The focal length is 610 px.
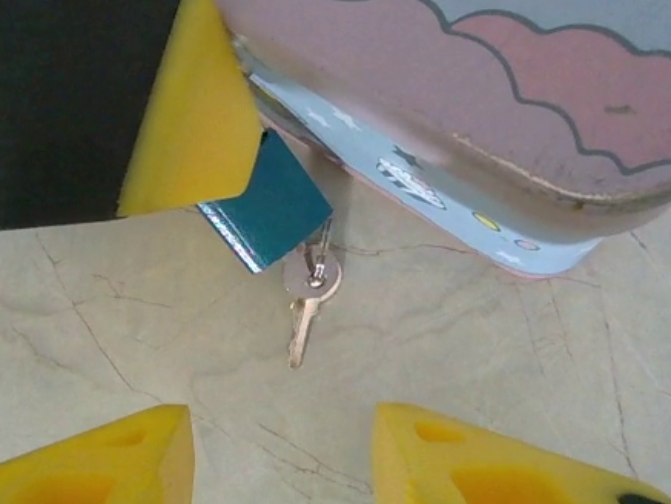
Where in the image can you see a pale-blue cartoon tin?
[510, 6]

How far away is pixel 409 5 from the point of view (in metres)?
0.080

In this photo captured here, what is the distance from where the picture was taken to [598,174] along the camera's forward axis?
7.3 cm

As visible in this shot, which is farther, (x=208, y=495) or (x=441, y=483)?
(x=208, y=495)

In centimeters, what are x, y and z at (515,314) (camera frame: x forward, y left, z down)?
(14.5, -4.1, 1.4)

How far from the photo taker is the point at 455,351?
0.145 meters

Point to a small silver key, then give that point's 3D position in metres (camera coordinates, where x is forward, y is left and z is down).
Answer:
(306, 303), at (0.154, 0.008, 0.013)

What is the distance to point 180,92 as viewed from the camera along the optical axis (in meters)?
0.082

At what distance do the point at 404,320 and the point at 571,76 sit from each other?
84mm

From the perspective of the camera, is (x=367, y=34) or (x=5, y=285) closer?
(x=367, y=34)

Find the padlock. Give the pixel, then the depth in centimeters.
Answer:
[269,206], 13.2 centimeters

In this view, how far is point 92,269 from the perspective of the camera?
16.7 centimetres

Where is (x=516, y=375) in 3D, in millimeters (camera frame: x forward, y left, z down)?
(142, -40, 27)

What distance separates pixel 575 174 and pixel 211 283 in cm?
10.8

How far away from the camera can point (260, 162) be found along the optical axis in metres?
0.130

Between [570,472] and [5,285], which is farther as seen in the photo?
[5,285]

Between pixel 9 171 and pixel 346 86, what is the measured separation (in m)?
0.044

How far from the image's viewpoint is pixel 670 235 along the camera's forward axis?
141 millimetres

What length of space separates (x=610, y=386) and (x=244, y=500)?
0.087 metres

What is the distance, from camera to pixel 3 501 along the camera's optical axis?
6.4cm
